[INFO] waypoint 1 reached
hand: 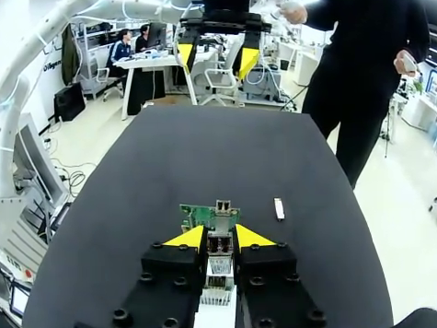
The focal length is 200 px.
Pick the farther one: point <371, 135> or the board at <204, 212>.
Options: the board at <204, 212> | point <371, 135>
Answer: point <371, 135>
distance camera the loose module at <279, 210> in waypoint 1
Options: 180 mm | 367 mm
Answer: 367 mm
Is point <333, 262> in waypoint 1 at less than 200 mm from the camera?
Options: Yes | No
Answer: No
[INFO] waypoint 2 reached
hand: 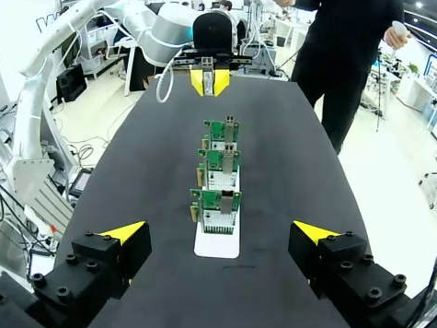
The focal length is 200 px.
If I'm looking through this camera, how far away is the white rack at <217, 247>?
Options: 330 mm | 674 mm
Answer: 330 mm
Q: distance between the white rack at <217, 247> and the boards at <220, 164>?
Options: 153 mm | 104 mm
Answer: 153 mm
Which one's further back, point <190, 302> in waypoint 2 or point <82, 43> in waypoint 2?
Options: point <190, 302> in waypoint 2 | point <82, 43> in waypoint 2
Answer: point <82, 43> in waypoint 2
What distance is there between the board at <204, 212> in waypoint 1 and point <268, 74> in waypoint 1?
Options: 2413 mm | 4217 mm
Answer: 2413 mm
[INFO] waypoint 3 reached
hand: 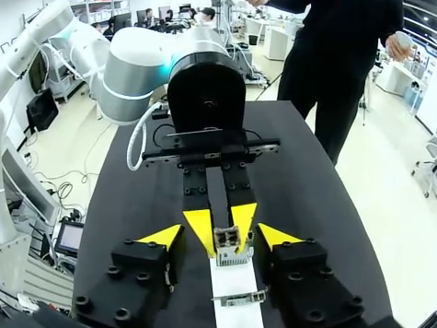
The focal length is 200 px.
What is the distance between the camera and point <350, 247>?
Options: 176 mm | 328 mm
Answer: 328 mm
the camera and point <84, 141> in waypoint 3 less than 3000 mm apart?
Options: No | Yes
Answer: Yes
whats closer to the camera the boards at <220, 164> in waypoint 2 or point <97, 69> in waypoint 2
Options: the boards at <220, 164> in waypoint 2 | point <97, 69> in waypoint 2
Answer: the boards at <220, 164> in waypoint 2
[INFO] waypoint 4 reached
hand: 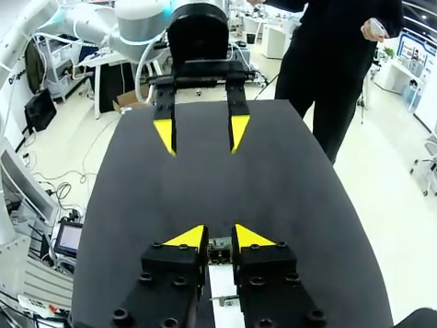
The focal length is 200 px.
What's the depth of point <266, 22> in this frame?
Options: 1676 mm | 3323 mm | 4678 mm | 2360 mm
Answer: 3323 mm
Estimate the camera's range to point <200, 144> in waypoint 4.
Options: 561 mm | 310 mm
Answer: 561 mm
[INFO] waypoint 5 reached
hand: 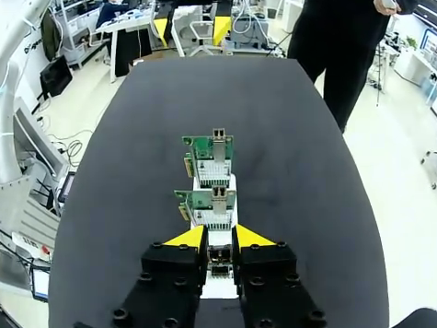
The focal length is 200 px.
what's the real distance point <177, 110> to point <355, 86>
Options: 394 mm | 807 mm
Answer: 807 mm
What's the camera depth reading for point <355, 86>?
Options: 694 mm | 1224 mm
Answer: 694 mm
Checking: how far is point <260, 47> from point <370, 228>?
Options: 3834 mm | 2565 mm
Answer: 2565 mm
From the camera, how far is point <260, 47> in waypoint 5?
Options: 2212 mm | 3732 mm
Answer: 2212 mm
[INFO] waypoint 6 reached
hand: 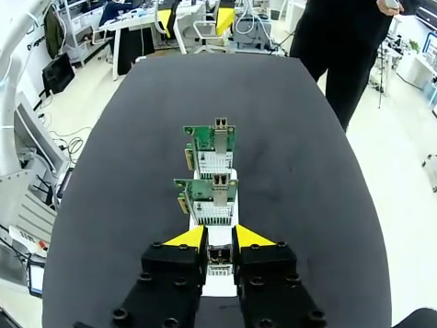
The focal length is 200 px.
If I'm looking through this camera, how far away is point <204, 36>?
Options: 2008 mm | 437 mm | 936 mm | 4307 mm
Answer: 2008 mm
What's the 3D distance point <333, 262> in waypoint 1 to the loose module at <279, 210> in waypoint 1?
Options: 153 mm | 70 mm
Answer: 153 mm
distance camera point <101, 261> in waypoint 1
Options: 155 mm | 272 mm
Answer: 272 mm
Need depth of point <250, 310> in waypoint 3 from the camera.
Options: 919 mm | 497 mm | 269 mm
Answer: 269 mm
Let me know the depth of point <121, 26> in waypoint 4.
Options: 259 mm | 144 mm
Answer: 259 mm
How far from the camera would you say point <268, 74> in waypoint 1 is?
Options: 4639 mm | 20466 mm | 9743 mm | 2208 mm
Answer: 2208 mm
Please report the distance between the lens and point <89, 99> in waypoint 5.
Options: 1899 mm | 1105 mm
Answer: 1899 mm
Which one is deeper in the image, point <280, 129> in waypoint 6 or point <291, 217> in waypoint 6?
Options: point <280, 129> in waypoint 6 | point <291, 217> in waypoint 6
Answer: point <280, 129> in waypoint 6
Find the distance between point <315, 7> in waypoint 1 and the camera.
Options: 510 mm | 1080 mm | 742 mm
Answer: 510 mm
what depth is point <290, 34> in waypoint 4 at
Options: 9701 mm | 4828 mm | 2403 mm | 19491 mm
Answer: 2403 mm
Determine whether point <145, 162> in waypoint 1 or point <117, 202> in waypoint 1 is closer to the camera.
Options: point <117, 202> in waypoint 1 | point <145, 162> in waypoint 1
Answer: point <117, 202> in waypoint 1
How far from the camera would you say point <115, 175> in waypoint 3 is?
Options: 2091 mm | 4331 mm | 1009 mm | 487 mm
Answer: 487 mm
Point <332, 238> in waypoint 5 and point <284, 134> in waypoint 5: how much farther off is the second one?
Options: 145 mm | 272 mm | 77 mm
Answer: 145 mm
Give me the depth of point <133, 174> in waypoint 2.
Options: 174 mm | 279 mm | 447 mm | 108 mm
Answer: 447 mm
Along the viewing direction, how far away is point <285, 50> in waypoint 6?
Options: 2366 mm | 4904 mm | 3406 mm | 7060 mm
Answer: 2366 mm
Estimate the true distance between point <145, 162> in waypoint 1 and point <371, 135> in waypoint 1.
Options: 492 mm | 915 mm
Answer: 915 mm
